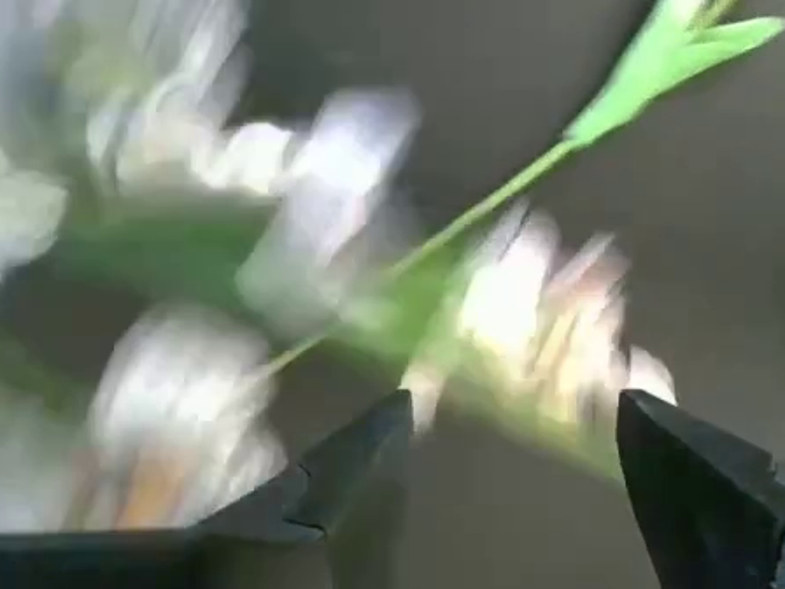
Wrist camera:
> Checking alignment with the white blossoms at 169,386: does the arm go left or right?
Left
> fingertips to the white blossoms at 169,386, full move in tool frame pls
Left 13.1cm, down 4.7cm, forward 10.1cm
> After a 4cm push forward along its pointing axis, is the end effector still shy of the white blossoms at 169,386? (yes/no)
Yes
